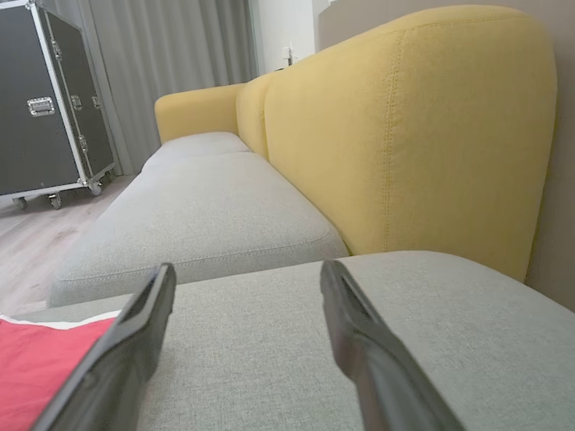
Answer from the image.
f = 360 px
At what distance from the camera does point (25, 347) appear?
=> Approximately 0.244 m
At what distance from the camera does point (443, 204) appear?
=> Approximately 0.613 m
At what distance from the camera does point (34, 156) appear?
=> Approximately 2.267 m
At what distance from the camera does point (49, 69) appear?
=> Approximately 2.156 m
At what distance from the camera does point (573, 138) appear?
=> Approximately 0.625 m
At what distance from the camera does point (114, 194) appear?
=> Approximately 2.632 m
